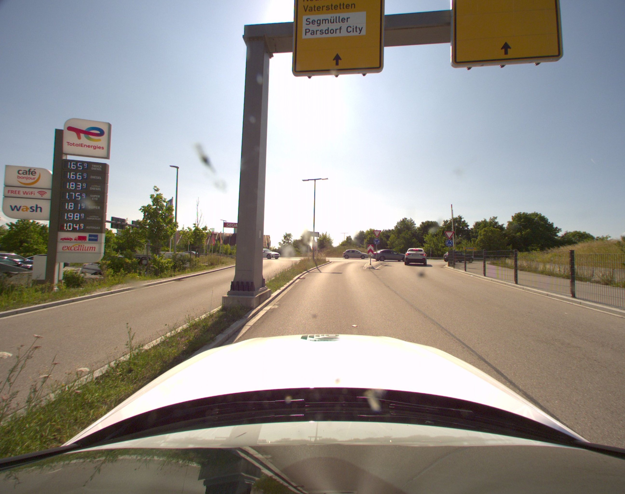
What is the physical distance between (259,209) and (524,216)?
267 feet

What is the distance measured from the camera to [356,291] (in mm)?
7975

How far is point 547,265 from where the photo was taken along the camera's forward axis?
48.4 ft

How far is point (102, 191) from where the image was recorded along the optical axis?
29.1ft

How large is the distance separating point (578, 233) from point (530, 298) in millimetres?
89458

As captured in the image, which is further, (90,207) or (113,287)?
(90,207)

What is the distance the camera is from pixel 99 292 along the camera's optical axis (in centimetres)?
696

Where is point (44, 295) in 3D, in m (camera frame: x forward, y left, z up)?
(6.25, 7.27, -1.32)

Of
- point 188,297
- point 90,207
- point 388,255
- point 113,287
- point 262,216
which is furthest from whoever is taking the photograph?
point 388,255

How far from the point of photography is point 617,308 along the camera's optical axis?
534cm

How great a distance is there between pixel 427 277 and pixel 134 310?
37.9 feet

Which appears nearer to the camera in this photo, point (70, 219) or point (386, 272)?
point (70, 219)

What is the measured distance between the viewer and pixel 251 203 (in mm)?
6137

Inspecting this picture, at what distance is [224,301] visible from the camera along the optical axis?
6.45 metres

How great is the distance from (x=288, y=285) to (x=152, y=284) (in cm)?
524

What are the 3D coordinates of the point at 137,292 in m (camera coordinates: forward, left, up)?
(7.54, 5.78, -1.51)

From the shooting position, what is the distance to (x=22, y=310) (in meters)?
5.09

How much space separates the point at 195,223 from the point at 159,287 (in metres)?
11.9

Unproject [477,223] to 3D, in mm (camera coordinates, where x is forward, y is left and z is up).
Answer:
(70773, -48617, 6519)

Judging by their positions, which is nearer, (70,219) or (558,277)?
(70,219)

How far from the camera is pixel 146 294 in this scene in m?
7.35

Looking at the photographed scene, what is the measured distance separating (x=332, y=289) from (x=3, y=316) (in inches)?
307

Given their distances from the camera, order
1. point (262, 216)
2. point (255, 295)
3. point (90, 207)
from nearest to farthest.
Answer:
1. point (255, 295)
2. point (262, 216)
3. point (90, 207)
